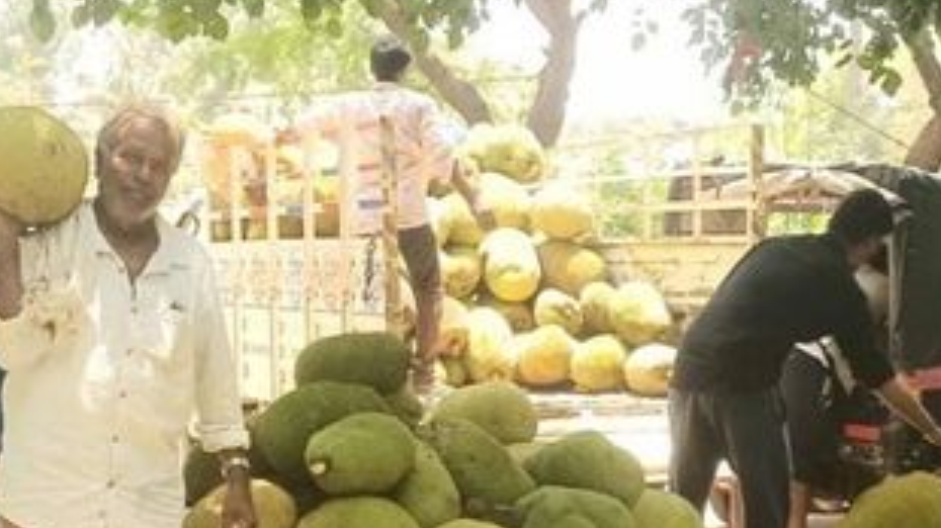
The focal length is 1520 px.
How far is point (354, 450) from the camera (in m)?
4.172
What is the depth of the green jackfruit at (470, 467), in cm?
459.0
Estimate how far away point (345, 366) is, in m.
4.625
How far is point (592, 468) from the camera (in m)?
4.852
